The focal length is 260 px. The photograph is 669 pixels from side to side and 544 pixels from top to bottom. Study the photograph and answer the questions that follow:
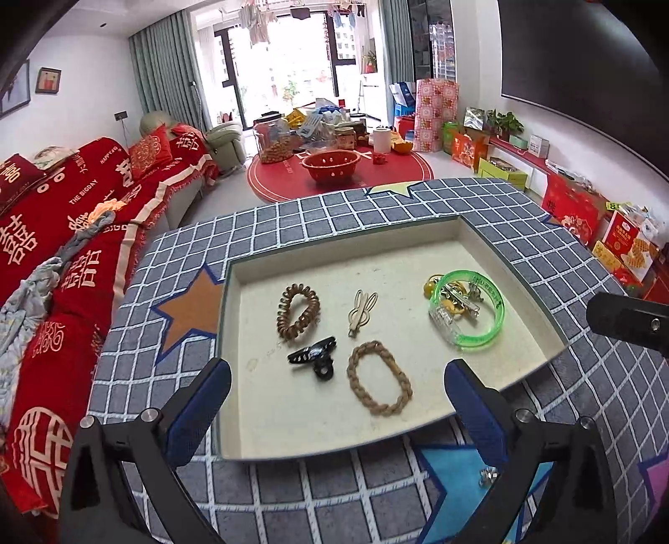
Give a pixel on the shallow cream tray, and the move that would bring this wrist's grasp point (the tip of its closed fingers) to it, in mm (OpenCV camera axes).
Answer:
[519, 368], offset (163, 39, 51)

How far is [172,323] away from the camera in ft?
0.867

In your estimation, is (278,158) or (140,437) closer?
(140,437)

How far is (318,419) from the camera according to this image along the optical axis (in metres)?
0.178

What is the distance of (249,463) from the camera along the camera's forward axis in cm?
15.6

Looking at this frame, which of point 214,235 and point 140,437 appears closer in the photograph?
point 140,437

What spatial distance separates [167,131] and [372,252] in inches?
103.42

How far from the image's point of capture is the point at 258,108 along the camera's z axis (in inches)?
139.75

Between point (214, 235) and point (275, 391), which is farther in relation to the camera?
point (214, 235)

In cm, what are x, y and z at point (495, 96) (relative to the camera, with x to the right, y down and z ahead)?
(149.9, -179.6, 159.8)

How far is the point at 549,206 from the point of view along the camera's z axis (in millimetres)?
1168

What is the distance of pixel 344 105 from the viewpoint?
138.9 cm

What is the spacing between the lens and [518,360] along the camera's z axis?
0.188 metres

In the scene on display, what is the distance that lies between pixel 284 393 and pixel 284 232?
245 millimetres

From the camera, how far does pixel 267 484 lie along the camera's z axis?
0.144 m

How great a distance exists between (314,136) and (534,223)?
3.446 feet

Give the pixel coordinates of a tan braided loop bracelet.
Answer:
[379,378]

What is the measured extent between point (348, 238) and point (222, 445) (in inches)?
9.42

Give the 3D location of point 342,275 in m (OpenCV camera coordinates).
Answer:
(0.006, -0.013, 0.285)
